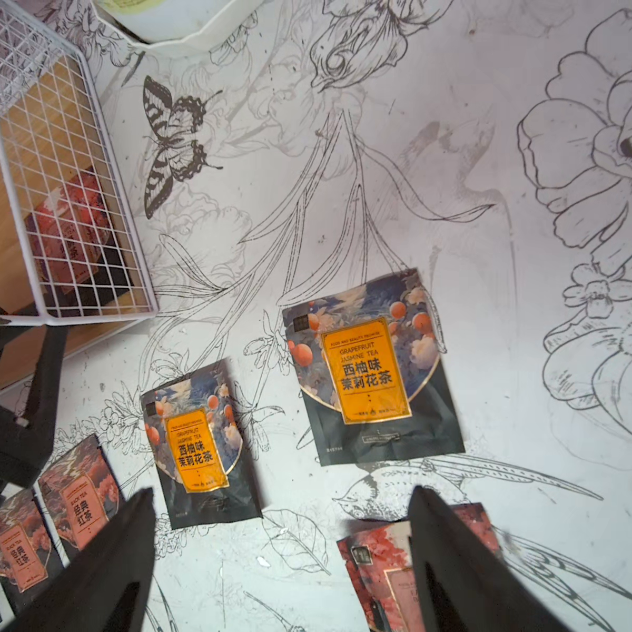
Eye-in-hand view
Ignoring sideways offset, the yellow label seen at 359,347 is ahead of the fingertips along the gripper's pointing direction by 105 mm.
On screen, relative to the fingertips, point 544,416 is higher.
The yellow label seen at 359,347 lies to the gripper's right.
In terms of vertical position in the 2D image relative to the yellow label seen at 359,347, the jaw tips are further down.
